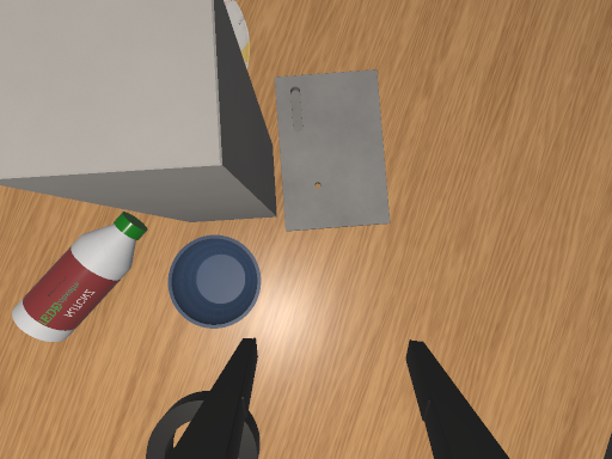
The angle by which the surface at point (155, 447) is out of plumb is 90 deg.
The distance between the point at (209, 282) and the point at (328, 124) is 217 mm.
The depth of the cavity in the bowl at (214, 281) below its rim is 26 mm.
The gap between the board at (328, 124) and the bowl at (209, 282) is 46 mm.
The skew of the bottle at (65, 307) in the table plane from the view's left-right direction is 48 deg.
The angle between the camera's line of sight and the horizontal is 87 deg.
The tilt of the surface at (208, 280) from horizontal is 0 deg.
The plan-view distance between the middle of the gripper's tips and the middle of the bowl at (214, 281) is 104 mm.
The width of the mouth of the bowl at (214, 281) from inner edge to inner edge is 88 mm.
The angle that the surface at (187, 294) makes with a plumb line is 37 deg.
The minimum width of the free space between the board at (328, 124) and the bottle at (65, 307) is 145 mm.
